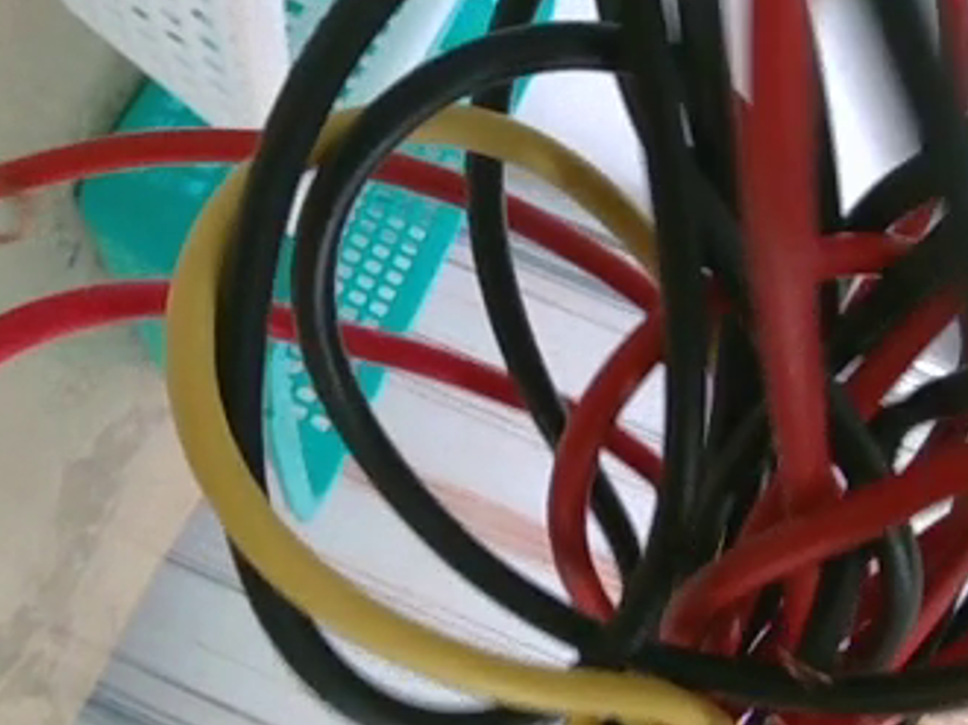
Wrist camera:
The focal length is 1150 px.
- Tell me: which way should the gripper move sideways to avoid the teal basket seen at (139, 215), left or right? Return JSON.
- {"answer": "right"}
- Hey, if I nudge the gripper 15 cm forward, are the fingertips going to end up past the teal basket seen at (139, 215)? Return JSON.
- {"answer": false}
